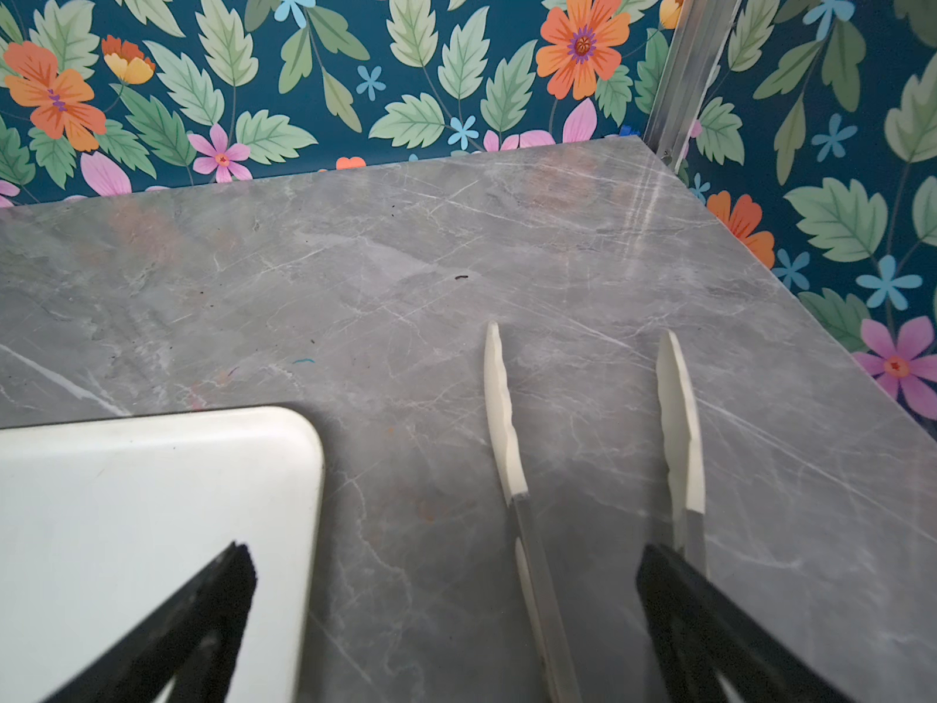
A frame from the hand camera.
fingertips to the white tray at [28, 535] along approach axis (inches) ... 2.5
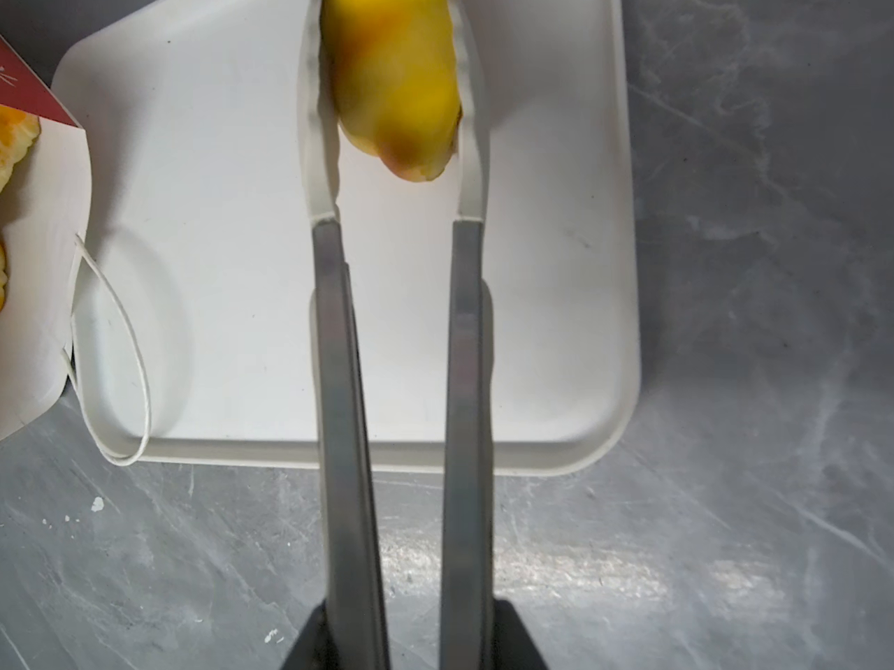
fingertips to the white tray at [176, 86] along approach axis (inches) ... 8.8
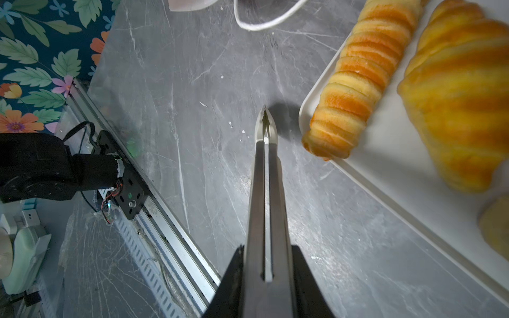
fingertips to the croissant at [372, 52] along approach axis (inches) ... 4.7
